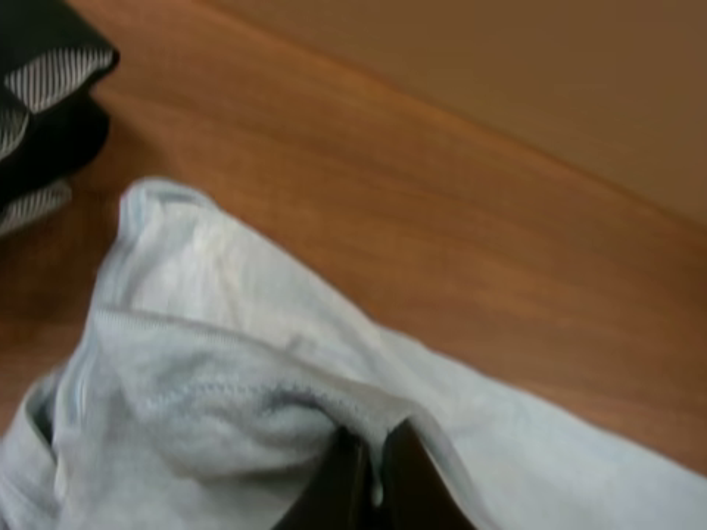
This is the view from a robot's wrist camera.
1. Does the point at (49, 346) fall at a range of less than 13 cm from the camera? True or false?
False.
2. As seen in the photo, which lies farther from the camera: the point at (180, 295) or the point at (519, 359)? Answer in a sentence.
The point at (519, 359) is more distant.
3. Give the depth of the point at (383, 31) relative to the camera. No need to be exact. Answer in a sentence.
It's about 35 cm away.
